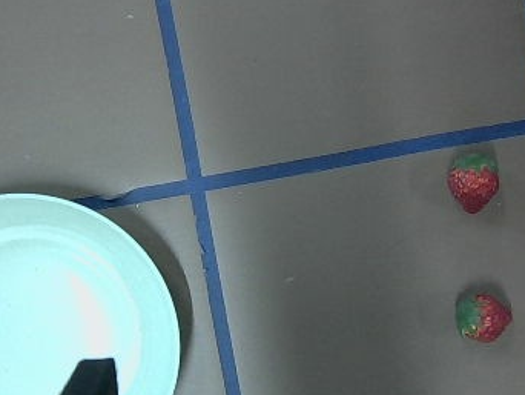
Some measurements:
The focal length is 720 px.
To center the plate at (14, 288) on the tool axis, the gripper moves 18.8 cm left and 7.8 cm down.
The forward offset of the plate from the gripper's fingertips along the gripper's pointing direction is 28.4 cm.
